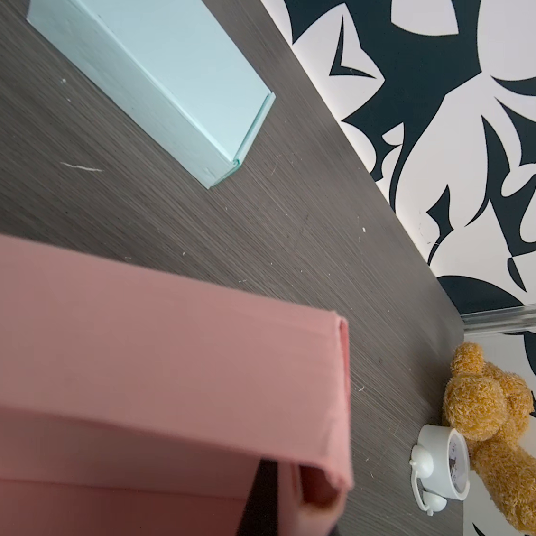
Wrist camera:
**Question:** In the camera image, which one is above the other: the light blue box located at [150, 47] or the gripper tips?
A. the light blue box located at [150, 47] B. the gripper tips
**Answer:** A

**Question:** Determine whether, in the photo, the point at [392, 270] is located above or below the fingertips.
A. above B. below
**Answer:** A

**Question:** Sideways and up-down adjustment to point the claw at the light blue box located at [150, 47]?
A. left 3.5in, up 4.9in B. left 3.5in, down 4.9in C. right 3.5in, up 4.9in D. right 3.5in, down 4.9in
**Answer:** A

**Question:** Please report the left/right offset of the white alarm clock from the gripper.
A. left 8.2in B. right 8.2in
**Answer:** B

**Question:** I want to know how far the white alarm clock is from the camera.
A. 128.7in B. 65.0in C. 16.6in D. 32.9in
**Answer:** C

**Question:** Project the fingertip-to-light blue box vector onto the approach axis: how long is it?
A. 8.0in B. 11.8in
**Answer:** A

